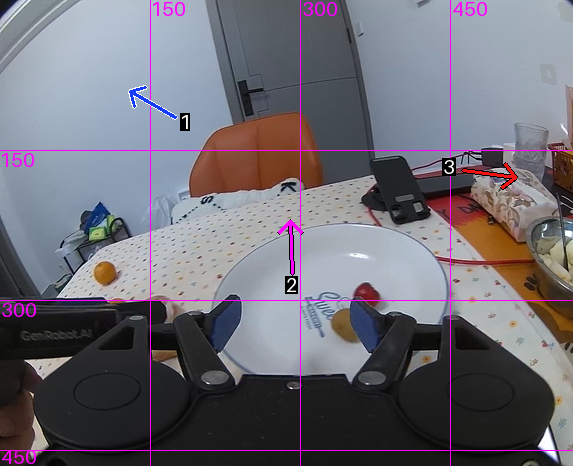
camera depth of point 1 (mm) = 1336
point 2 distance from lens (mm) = 436
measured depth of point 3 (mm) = 281
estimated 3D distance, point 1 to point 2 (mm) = 1698
